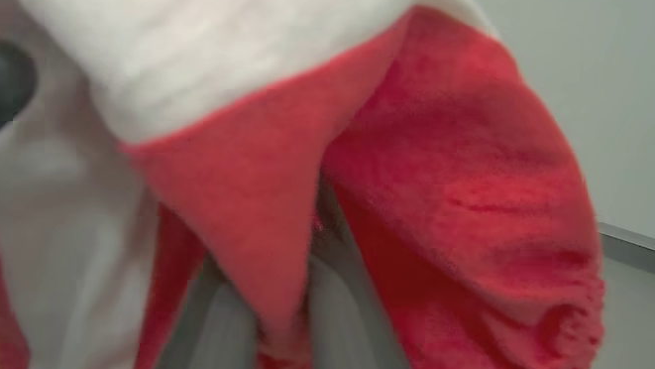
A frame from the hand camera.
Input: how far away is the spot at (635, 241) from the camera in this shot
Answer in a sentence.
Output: As far as I can tell, the spot at (635, 241) is 0.793 meters from the camera.
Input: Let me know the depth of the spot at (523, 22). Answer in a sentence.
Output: The camera sees the spot at (523, 22) at a depth of 0.730 meters.
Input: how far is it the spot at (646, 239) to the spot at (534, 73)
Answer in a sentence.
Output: The 3D distance between the spot at (646, 239) and the spot at (534, 73) comes to 0.303 meters.
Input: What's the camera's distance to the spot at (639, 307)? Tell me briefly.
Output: The spot at (639, 307) sits 0.784 meters from the camera.
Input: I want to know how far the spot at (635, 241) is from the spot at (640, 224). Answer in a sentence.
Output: The Euclidean distance from the spot at (635, 241) to the spot at (640, 224) measures 0.034 meters.
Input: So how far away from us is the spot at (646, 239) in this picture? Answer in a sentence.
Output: From the viewpoint of this photo, the spot at (646, 239) is 0.780 meters away.
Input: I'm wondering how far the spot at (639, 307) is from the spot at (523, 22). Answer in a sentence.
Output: Between the spot at (523, 22) and the spot at (639, 307), the distance is 0.466 meters.
